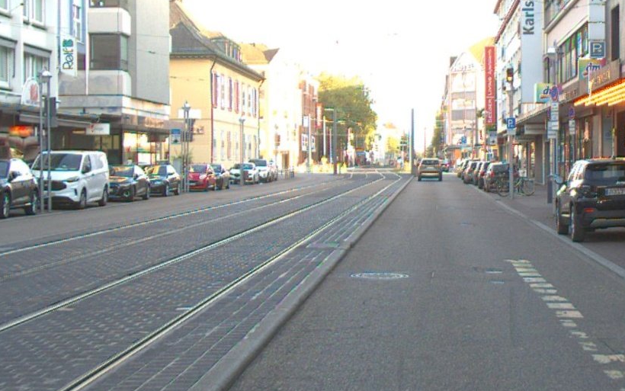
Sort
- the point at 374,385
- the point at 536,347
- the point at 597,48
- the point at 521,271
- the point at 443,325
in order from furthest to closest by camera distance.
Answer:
1. the point at 597,48
2. the point at 521,271
3. the point at 443,325
4. the point at 536,347
5. the point at 374,385

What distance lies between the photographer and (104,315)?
1191cm

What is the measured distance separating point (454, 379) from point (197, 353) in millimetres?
2002

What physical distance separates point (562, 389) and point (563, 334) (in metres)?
2.77

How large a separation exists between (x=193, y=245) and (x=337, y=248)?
2.83m

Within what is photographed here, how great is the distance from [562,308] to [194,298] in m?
3.87

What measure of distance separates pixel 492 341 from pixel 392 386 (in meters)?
2.22

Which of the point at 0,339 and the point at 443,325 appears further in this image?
the point at 443,325

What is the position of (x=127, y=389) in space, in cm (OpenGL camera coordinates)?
(-115, -116, -793)

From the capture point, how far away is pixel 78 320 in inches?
455

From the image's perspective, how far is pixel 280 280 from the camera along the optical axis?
15030 mm

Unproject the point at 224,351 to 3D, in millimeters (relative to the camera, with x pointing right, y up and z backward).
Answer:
(-650, -1117, -9398)

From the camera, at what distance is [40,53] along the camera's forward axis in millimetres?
53616

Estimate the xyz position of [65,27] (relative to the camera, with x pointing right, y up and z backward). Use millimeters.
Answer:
(-11018, 7255, -56790)

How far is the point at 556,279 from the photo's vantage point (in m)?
16.0

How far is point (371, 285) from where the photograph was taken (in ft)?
49.9

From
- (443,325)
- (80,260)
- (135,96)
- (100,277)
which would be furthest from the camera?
(135,96)

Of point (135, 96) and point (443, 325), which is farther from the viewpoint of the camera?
point (135, 96)

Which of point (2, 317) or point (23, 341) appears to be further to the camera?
point (2, 317)

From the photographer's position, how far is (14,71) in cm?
5067

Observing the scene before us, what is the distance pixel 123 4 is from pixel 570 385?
63.3 m

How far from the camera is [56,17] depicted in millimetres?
55160

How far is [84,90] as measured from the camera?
2676 inches
